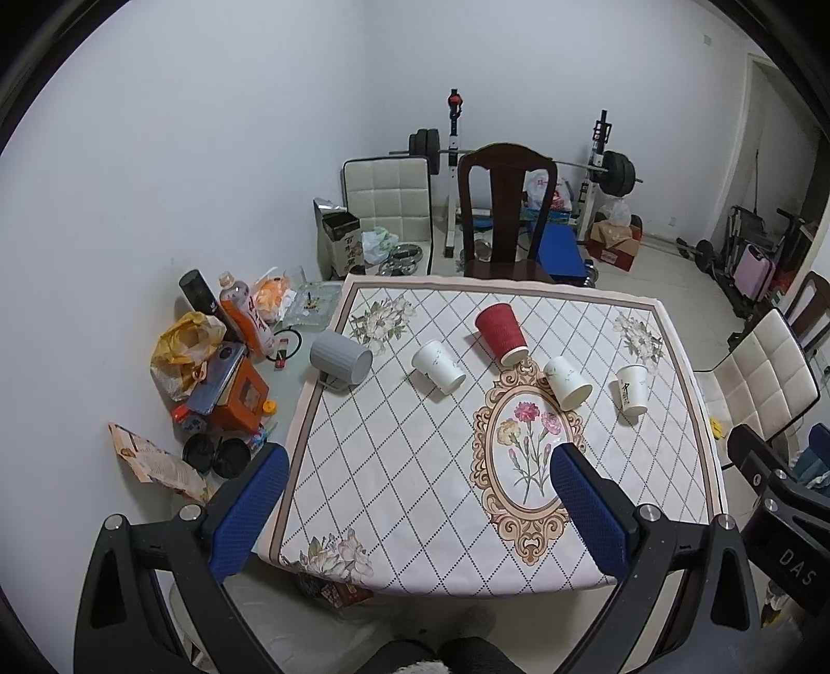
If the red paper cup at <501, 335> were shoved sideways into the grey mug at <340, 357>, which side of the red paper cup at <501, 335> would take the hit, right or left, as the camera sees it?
left
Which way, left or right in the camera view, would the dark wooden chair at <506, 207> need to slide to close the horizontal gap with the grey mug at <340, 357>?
left
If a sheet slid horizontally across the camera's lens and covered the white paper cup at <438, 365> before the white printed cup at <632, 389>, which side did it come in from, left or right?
left
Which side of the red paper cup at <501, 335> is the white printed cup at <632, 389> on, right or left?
right
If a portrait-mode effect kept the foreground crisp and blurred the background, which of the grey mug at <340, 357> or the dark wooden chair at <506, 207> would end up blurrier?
the dark wooden chair
